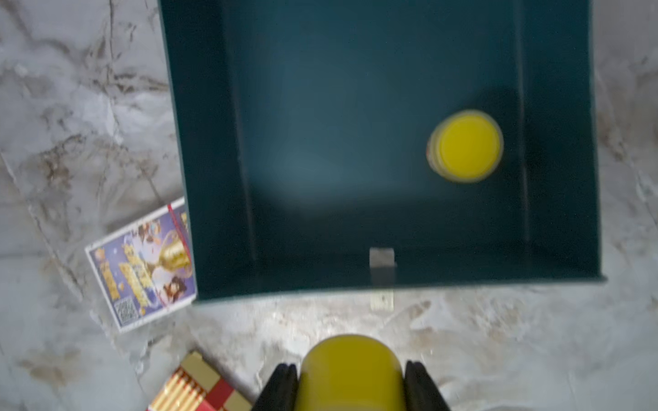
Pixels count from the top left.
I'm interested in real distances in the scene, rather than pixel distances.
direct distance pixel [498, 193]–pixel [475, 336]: 3.4 inches
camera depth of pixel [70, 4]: 8.8 inches
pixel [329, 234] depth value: 8.0 inches
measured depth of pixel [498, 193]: 7.1 inches
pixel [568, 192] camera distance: 5.5 inches
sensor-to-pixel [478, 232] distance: 7.3 inches
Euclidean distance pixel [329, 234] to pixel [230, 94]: 4.1 inches
